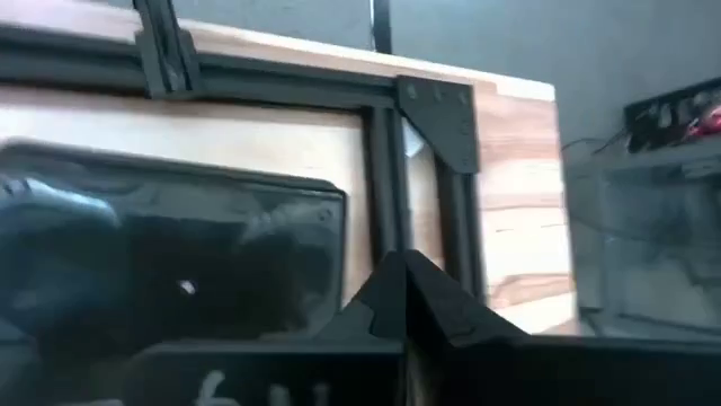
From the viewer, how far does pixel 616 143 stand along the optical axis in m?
1.681

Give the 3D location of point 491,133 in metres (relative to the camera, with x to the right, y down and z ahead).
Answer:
(0.098, -0.056, 0.281)

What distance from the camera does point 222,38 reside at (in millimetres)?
191

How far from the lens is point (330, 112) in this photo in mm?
231

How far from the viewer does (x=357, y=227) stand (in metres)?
0.233

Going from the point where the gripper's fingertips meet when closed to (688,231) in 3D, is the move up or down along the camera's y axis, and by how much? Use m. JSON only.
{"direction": "down", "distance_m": 0.093}

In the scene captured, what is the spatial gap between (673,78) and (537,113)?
244.4 centimetres

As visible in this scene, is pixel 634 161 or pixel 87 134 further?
pixel 634 161

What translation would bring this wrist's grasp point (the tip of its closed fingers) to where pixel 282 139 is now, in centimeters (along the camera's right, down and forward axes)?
(-6.0, -5.8, 10.6)

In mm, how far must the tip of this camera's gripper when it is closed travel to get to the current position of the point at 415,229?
135

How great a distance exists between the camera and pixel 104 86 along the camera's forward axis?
165mm

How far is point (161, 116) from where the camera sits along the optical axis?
184 mm

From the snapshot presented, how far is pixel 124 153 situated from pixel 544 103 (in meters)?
0.317

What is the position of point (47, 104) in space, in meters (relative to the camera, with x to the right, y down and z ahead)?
(-0.143, -0.046, 0.162)

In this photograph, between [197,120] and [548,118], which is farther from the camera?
[548,118]

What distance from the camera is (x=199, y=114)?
19.3cm

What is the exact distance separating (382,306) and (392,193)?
16.5cm

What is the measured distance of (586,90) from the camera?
5.378ft

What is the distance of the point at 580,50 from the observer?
64.62 inches

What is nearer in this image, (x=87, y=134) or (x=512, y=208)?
(x=87, y=134)

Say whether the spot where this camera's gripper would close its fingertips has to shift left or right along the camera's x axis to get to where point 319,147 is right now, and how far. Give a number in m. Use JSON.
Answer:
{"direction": "left", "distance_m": 0.039}

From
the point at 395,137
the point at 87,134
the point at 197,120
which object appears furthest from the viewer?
the point at 395,137

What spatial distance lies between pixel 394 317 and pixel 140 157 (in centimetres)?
15.0

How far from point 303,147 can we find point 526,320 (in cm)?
21.8

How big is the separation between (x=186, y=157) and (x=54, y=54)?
65 millimetres

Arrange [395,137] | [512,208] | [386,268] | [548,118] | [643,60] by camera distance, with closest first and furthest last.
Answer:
[386,268]
[395,137]
[512,208]
[548,118]
[643,60]

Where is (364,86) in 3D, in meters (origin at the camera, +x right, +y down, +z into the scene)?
(-0.001, -0.074, 0.224)
